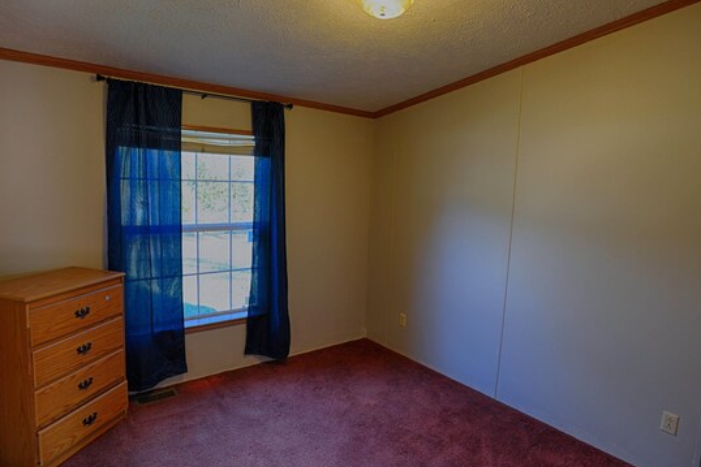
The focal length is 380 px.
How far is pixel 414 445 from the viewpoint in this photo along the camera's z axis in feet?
7.16

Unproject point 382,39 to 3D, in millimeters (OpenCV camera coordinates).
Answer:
(169, -1033, 2037)

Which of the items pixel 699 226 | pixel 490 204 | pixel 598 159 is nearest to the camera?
pixel 699 226

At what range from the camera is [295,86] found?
2809 millimetres

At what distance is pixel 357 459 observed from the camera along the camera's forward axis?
2.06 metres

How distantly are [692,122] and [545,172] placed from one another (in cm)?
69

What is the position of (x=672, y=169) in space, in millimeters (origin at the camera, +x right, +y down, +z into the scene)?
(1536, -305, 1845)

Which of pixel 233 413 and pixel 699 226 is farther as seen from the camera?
pixel 233 413

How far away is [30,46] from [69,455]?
2.21 meters

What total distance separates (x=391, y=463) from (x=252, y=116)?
2523 mm

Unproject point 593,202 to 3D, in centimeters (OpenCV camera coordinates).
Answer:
(134, -17, 213)

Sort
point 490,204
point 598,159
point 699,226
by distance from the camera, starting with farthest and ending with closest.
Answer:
point 490,204, point 598,159, point 699,226

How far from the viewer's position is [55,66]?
225 cm

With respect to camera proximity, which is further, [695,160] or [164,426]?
[164,426]

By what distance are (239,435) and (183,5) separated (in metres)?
2.26

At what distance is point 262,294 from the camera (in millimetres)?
3112

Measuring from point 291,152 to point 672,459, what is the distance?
3021 mm

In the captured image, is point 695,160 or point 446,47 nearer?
point 695,160

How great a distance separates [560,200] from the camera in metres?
2.27

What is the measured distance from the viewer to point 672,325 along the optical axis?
6.16 ft

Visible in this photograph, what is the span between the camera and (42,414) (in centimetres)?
182

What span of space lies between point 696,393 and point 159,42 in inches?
126

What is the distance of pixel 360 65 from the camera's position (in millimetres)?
2401
